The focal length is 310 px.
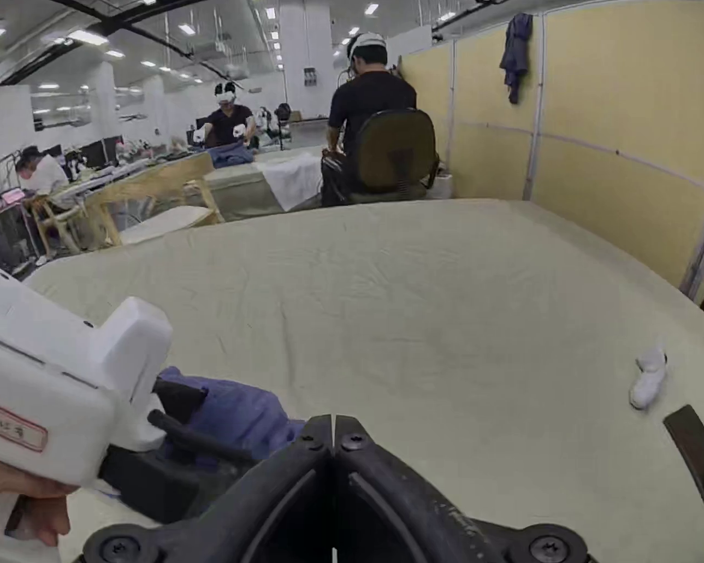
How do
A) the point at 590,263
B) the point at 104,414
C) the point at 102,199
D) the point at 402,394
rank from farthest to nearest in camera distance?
the point at 102,199 > the point at 590,263 > the point at 402,394 > the point at 104,414

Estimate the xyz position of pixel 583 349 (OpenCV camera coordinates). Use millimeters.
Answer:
(353, 102, 382)

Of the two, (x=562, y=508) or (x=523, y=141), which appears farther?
(x=523, y=141)

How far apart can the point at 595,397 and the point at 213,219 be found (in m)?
1.47

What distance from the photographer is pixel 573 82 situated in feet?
3.15

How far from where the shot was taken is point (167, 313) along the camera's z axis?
52.5cm

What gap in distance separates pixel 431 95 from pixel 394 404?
2.76 metres

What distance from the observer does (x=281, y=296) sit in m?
0.56

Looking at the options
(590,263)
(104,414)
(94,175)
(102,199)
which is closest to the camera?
(104,414)

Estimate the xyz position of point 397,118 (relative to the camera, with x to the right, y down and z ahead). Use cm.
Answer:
(20.3, -70.3, 121.8)

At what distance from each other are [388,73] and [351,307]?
1.36 meters

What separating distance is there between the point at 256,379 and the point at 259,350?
58mm

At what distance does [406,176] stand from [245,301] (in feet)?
3.63

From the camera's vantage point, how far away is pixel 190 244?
826mm

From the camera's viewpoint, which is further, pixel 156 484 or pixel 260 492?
pixel 156 484

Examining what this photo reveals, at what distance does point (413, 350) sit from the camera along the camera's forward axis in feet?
1.38

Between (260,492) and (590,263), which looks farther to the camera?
(590,263)

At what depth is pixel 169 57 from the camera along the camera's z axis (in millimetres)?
5639

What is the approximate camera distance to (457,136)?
6.878ft

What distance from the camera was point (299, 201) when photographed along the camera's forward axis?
1947 mm

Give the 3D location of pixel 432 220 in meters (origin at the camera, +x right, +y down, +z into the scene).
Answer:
(0.232, -0.174, 0.861)

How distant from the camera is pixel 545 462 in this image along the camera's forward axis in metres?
0.25

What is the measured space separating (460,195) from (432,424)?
216.7 cm
